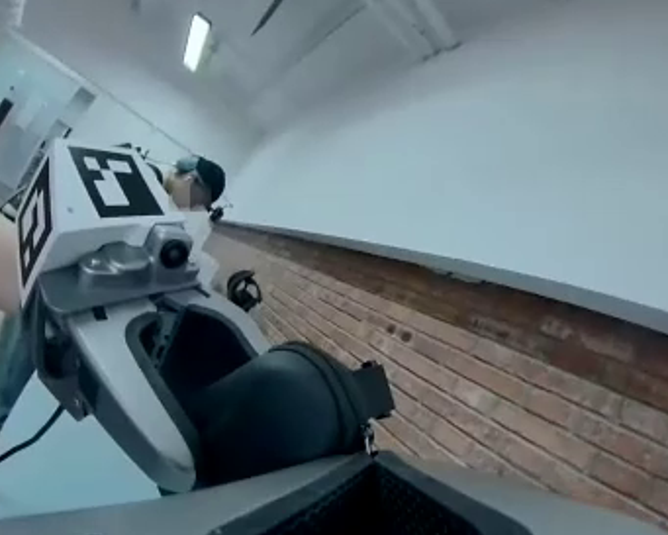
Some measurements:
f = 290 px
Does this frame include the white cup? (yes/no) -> no
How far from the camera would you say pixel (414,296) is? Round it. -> 93 centimetres
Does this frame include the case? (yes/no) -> yes
